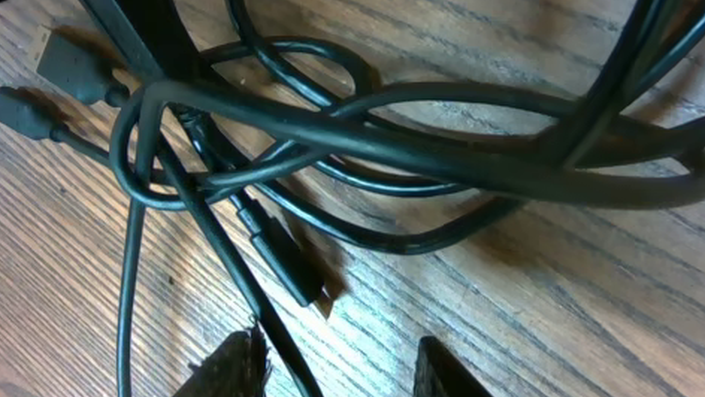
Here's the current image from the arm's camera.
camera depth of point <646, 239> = 10 cm.
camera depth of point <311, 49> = 12 cm.
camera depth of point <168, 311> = 16 cm.
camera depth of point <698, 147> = 9 cm.
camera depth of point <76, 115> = 15 cm.
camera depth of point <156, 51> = 9 cm.
